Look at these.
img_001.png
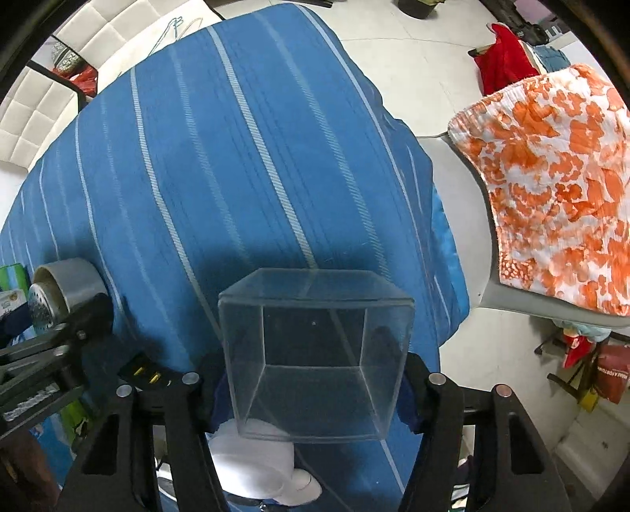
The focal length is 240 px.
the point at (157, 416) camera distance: 2.4 in
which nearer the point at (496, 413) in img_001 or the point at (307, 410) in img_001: The point at (496, 413) in img_001
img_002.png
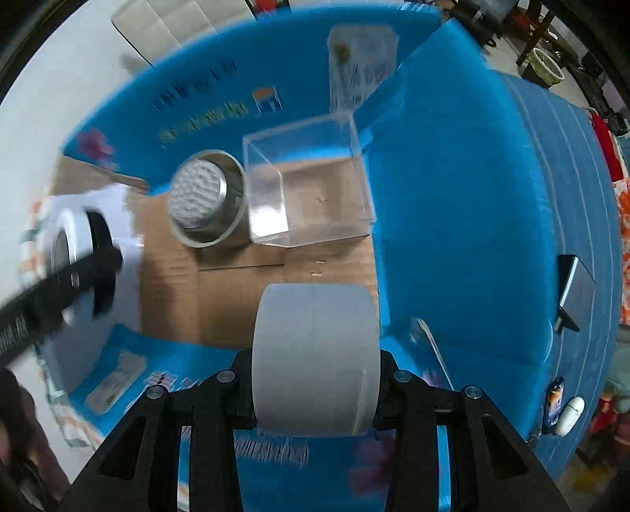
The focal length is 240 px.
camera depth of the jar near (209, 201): 5.0 in
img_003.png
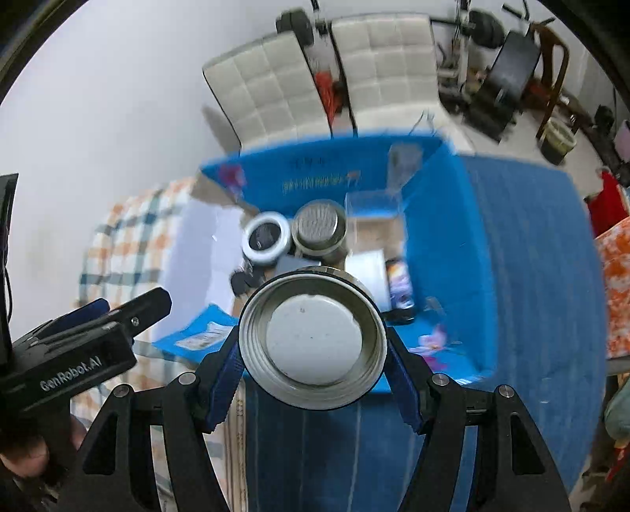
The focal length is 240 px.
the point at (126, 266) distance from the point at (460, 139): 43.1 in
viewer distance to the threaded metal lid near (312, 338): 3.8 in
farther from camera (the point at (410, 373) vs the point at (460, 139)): The point at (460, 139)
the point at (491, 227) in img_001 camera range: 14.6 in
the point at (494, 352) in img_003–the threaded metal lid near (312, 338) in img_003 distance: 6.1 in
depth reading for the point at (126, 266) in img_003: 17.6 in
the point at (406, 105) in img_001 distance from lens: 26.6 in
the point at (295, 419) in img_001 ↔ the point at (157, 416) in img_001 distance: 2.1 in
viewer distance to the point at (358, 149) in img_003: 10.1 in
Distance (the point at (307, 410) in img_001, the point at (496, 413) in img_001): 2.8 in
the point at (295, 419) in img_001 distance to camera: 3.1 in
